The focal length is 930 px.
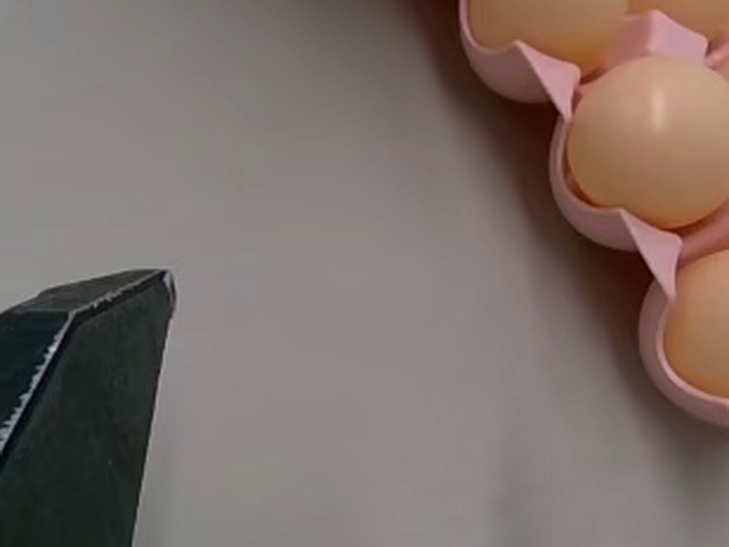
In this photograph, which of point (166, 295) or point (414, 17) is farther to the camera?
point (414, 17)

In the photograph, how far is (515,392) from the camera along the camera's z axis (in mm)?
209

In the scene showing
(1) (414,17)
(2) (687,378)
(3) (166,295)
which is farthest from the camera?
(1) (414,17)

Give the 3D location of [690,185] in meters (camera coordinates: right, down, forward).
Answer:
(0.071, -0.019, 0.200)

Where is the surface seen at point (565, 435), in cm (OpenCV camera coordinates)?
(4.5, 3.6, 20.8)

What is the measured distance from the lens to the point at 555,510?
0.642 feet

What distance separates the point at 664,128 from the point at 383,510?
99 mm

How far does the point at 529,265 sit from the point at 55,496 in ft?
0.579

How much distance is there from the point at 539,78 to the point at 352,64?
0.184ft

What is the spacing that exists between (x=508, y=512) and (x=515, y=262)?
6.6 centimetres

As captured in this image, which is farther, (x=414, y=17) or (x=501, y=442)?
(x=414, y=17)

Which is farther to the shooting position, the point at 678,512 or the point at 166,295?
the point at 678,512

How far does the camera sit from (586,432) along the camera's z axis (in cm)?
21.1

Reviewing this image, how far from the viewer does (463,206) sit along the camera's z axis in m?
0.234

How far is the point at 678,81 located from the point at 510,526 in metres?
0.103

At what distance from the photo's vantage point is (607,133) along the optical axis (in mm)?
200

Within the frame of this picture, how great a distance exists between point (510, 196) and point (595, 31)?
4.8 centimetres

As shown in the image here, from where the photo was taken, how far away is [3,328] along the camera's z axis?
0.076 metres

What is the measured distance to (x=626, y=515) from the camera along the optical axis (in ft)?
0.661

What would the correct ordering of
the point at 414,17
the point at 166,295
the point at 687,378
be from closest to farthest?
the point at 166,295, the point at 687,378, the point at 414,17

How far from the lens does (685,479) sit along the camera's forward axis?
0.214 metres

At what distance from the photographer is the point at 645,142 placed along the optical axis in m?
0.197

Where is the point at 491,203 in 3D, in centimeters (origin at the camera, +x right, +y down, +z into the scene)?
(3.3, -1.8, 23.9)
